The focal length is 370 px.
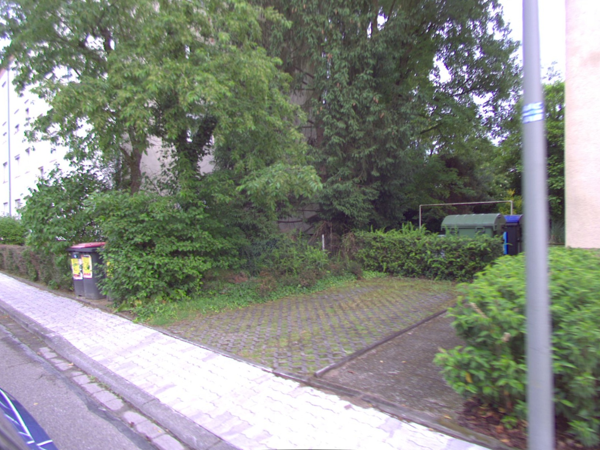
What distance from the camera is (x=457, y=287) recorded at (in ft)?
24.6

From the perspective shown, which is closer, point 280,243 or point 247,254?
point 247,254

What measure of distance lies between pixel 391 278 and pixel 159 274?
536cm

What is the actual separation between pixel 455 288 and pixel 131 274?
5845mm

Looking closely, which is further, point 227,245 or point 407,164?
point 407,164

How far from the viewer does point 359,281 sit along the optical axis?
8.97 metres

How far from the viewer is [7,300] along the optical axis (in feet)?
26.8

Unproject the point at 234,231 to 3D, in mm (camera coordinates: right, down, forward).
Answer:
(-1344, 135, 7798)

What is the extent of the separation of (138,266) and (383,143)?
752 cm

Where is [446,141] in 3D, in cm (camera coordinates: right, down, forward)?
(716, -398, 1809)

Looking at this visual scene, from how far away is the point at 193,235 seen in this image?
664 centimetres

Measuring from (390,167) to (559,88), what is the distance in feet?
29.1

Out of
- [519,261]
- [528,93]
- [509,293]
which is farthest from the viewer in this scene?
[509,293]

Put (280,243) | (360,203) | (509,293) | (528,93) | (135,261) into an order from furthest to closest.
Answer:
(360,203) > (280,243) > (509,293) > (135,261) > (528,93)

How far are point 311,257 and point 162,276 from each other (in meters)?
3.45

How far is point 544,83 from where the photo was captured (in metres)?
1.90

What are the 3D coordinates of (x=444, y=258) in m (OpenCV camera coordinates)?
(3.78, 0.86, 9.69)

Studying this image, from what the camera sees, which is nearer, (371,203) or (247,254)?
(247,254)

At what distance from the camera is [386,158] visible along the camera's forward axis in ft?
34.0

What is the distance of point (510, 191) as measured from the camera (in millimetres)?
22862

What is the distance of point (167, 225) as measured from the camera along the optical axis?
258 inches

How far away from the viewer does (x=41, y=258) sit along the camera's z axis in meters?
8.99

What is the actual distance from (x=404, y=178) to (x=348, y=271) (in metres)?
4.88
